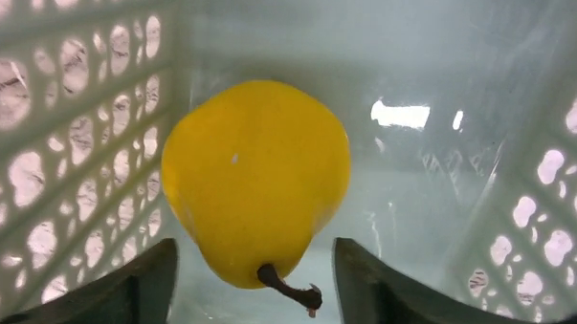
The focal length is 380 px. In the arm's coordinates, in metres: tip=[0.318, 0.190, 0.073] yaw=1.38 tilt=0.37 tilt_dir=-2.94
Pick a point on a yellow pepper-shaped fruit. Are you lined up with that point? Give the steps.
Yellow pepper-shaped fruit: pixel (256, 159)
Going straight down, the gripper lands at: (255, 244)
Error right in the image ≈ 0.000 m
Error up in the image ≈ 0.034 m
Image right, in the arm's axes = (cos(yaw), sin(yaw)) = (cos(1.38), sin(1.38)) = (0.190, 0.982)
Image up, in the arm's axes = (-sin(yaw), cos(yaw)) = (-0.982, 0.190)
Move = error right × image right + error up × image up = 0.000 × (0.190, 0.982) + 0.034 × (-0.982, 0.190) = (-0.033, 0.006) m
Goal = tip + move = (0.318, 0.190) + (-0.033, 0.006) = (0.285, 0.196) m
Length of the move = √((-0.033)² + 0.006²) = 0.034 m
Lined up (within 0.02 m)? 0.034 ≥ 0.02, so no
